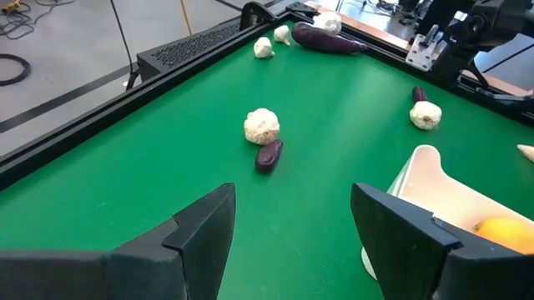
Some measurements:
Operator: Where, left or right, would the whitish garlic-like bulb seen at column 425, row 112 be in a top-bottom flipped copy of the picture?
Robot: right
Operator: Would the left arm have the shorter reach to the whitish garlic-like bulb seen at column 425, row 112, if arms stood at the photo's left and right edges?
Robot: no
